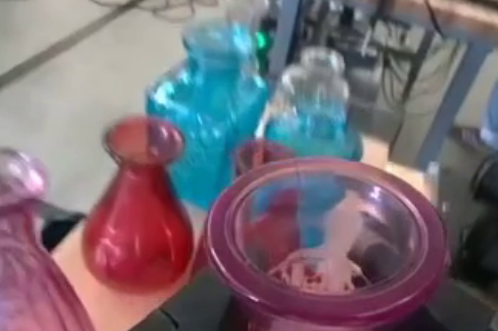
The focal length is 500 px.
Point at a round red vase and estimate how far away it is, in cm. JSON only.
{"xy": [137, 239], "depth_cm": 28.4}
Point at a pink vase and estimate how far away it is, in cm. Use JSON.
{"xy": [20, 324], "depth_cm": 19.5}
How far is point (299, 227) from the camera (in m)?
0.090
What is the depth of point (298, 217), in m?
0.089
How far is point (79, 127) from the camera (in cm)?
208.3
